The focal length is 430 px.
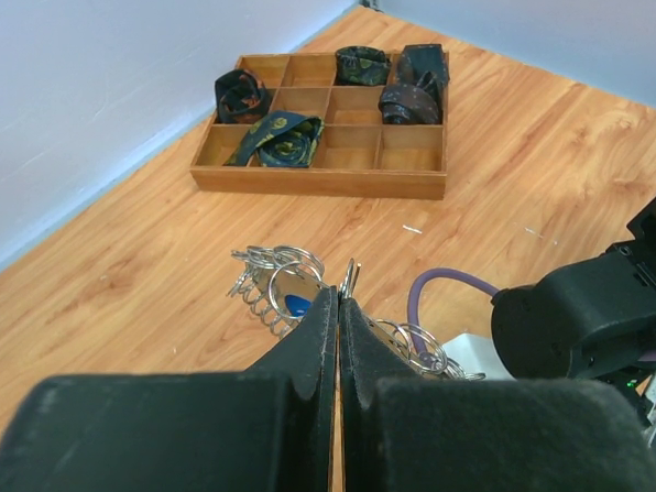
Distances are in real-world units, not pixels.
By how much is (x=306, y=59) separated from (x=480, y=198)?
1.224 feet

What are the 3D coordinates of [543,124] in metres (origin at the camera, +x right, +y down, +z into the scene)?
(0.312, -0.176, 0.612)

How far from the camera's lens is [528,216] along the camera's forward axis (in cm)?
53.2

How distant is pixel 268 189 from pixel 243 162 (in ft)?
0.163

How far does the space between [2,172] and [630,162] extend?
32.74 inches

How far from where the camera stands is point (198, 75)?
714 mm

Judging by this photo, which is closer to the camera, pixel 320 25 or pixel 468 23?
pixel 468 23

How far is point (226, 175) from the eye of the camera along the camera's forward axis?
0.597 m

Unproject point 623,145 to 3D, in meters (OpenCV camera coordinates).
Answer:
(0.404, -0.137, 0.571)

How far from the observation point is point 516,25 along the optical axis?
71.6 cm

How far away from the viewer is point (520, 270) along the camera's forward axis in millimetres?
493

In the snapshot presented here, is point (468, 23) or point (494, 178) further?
point (468, 23)

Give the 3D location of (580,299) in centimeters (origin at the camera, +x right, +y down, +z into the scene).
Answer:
(12.0, 2.6, 19.9)

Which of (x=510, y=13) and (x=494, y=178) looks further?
(x=510, y=13)

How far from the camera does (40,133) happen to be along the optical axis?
58.5 centimetres

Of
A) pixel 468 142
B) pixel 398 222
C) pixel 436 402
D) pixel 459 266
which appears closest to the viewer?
pixel 436 402

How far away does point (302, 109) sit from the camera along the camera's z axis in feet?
2.199

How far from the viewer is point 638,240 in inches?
9.14

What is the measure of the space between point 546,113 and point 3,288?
2.649 feet

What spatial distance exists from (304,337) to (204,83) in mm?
721

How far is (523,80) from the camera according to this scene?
2.193 ft

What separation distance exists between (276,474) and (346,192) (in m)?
0.557

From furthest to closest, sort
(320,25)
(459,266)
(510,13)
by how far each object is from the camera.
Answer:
1. (320,25)
2. (510,13)
3. (459,266)
